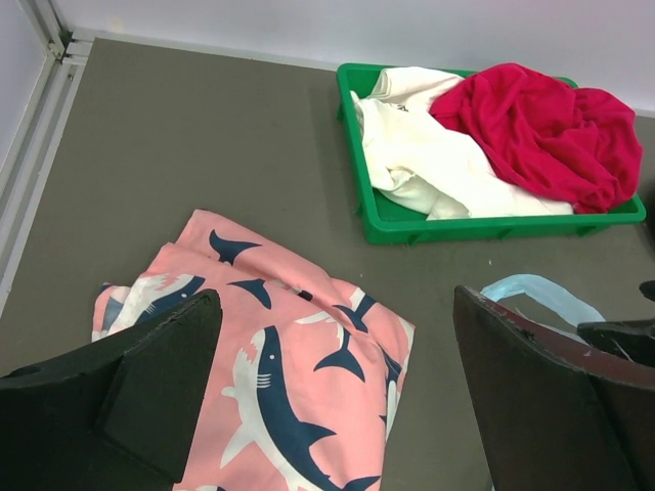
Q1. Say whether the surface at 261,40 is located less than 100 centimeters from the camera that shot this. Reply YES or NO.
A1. YES.

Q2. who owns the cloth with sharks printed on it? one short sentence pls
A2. The photo can't tell us who owns it.

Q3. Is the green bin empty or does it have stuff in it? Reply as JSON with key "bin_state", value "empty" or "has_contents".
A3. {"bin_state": "has_contents"}

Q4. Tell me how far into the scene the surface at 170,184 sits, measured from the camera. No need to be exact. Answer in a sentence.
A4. From where the picture was taken, the surface at 170,184 is about 46 centimeters away.

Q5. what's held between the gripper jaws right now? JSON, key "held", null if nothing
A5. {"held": null}

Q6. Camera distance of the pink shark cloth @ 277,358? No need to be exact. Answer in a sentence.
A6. The distance from the camera to the pink shark cloth @ 277,358 is 34 centimeters.

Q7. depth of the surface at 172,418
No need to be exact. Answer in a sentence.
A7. From the lens, the surface at 172,418 is about 11 centimeters away.

